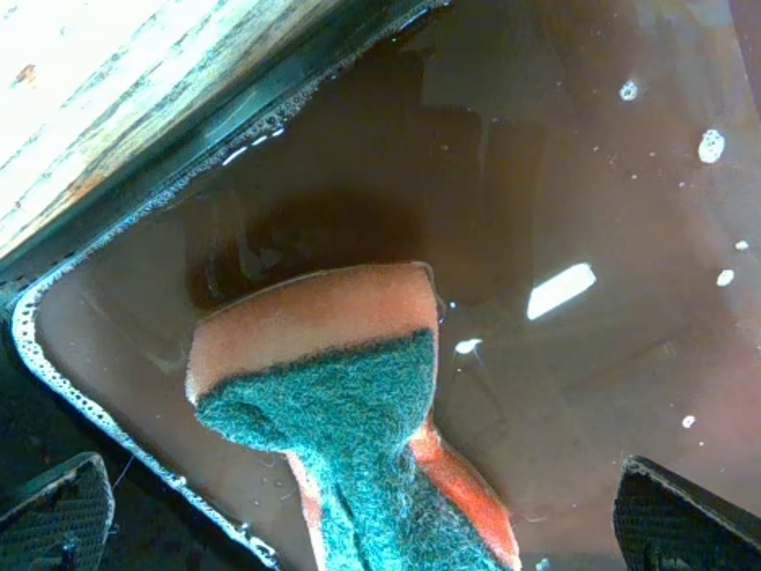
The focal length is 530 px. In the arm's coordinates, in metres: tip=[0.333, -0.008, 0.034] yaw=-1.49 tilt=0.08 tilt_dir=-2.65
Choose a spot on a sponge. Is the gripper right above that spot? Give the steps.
Sponge: at (311, 371)
Where the gripper would land: (356, 431)
Offset right in the picture ≈ -0.009 m
Offset up in the picture ≈ 0.016 m
Picture right, in the arm's axes = (cos(yaw), sin(yaw)) = (cos(-1.49), sin(-1.49)) = (0.081, -0.997)
Picture up, in the arm's axes = (-sin(yaw), cos(yaw)) = (0.997, 0.081)
Move = offset right · picture right + offset up · picture up = -0.009 · (0.081, -0.997) + 0.016 · (0.997, 0.081) = (0.015, 0.010) m
Target = tip + move = (0.333, -0.008) + (0.015, 0.010) = (0.348, 0.002) m
Length of the move = √(0.015² + 0.010²) = 0.018 m
Lined up (within 0.02 m)? 0.018 < 0.02, so yes
